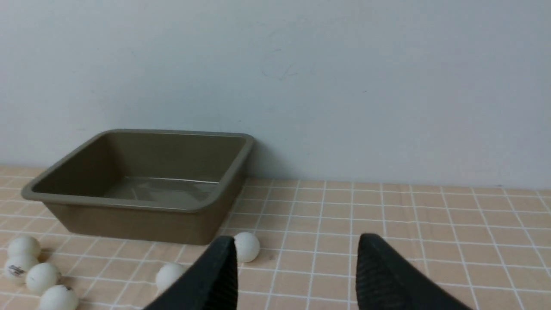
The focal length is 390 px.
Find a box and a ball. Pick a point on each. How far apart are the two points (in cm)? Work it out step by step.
Box: at (137, 223), depth: about 55.4 cm
Ball: at (246, 246), depth: about 51.2 cm
Offset in the image plane: about 15.9 cm
Depth offset = 55.4 - 51.2 = 4.2 cm
Distance = sqrt(offset in the image plane^2 + depth offset^2) = sqrt(15.9^2 + 4.2^2) = 16.4 cm
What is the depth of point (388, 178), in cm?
67.4
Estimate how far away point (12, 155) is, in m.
0.834
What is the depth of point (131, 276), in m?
0.525
